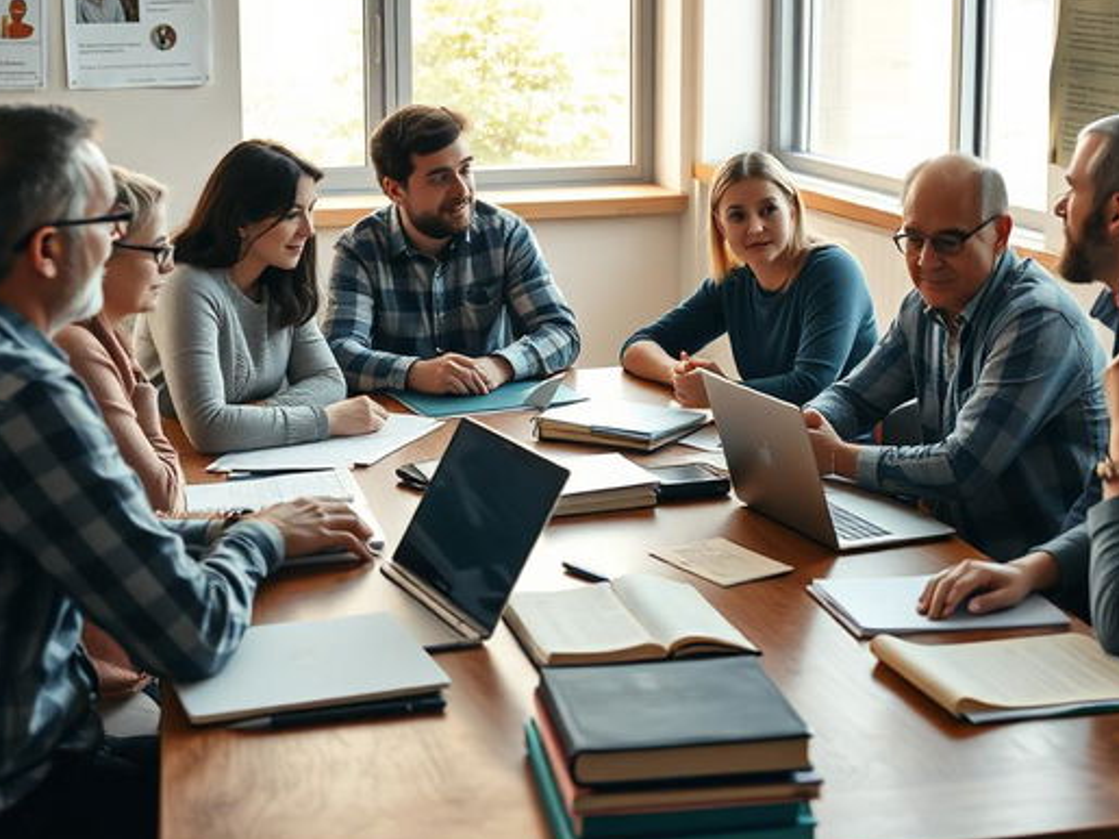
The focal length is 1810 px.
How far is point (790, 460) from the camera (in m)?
2.691
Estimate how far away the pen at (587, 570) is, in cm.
248.0
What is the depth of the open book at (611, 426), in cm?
324.0
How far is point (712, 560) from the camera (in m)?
2.524
